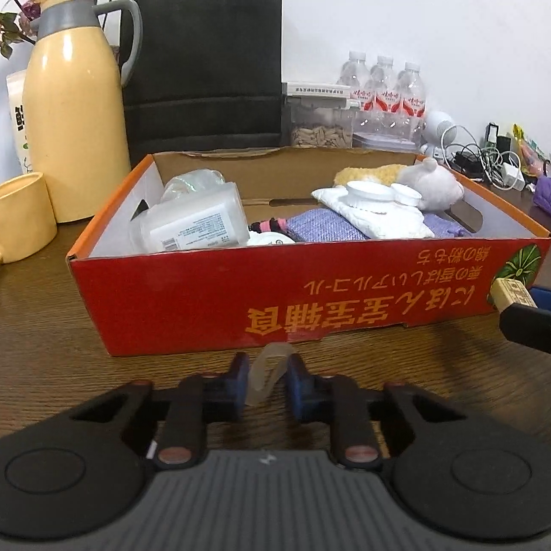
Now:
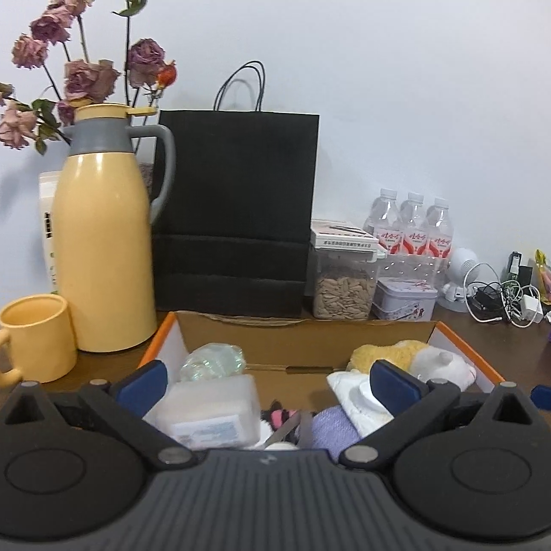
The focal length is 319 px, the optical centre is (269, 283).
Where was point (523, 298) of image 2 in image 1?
[503, 165]
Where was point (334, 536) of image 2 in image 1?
on the gripper
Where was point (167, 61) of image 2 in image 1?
out of view
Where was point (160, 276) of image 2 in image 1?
[134, 147]
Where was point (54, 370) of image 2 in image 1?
[34, 239]
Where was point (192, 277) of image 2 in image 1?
[166, 142]
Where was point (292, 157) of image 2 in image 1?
[257, 19]
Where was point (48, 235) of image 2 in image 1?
[20, 127]
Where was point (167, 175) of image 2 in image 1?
[136, 41]
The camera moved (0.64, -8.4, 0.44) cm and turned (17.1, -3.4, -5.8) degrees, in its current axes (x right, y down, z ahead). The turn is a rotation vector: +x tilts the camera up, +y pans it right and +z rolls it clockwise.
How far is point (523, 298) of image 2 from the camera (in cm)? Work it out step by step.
In image 1: (503, 165)
Lens distortion: too large to triangulate
Depth ≈ 57.6 cm
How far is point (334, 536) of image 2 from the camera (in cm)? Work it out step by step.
In image 1: it moves with the camera, so can't triangulate
Depth ≈ 3.8 cm
